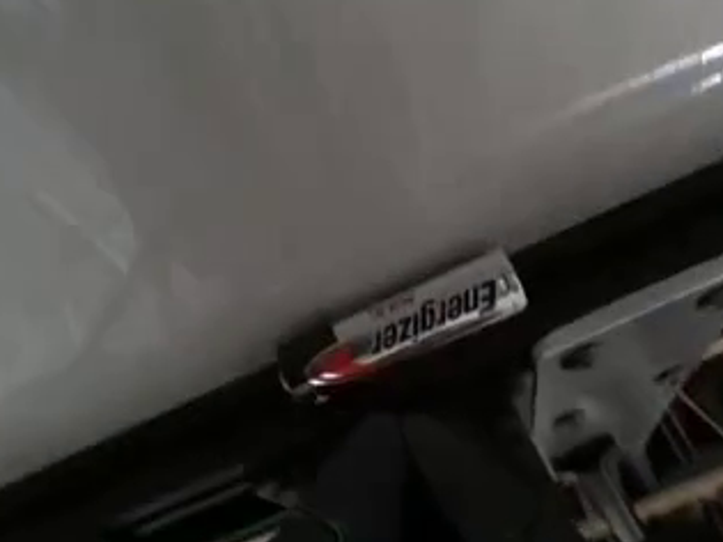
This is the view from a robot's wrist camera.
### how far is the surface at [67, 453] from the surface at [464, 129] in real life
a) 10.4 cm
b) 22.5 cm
a

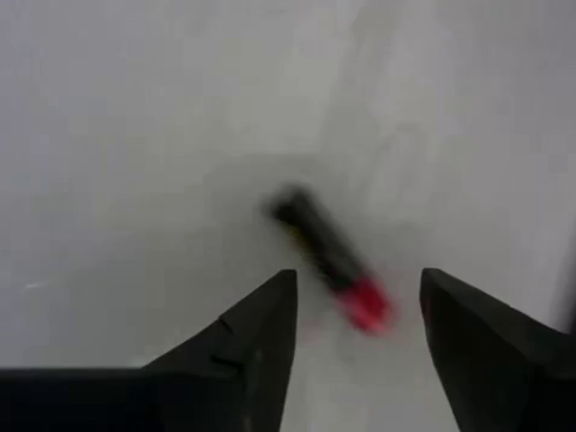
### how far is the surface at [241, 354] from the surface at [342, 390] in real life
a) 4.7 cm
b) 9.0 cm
b

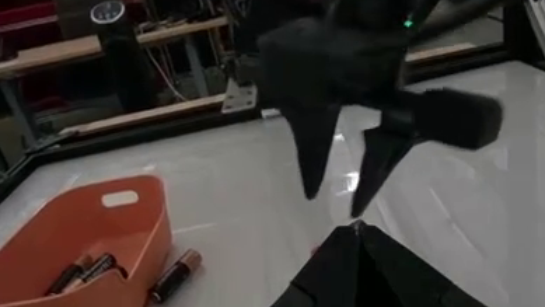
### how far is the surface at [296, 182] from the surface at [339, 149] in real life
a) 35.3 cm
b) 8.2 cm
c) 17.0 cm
b

